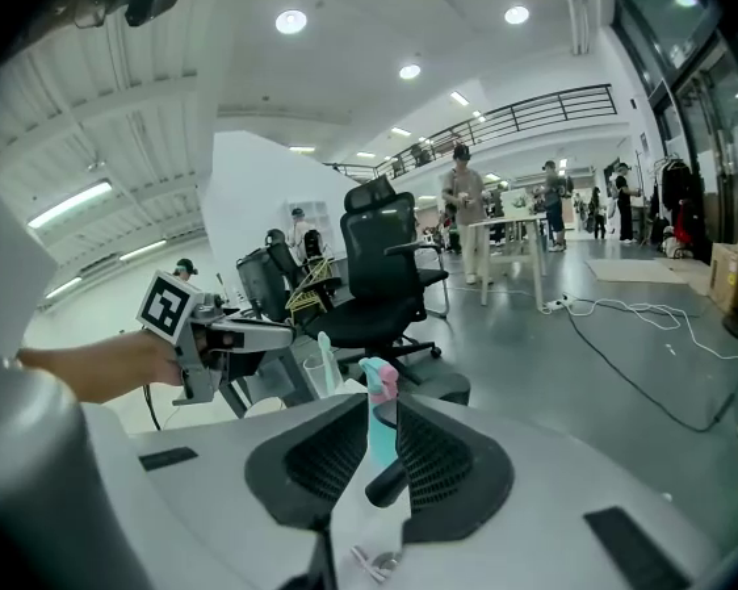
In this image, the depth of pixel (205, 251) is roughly 4.08m.
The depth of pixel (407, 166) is 5.79m.
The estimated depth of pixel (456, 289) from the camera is 2.26m.
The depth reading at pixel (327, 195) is 3.91m.
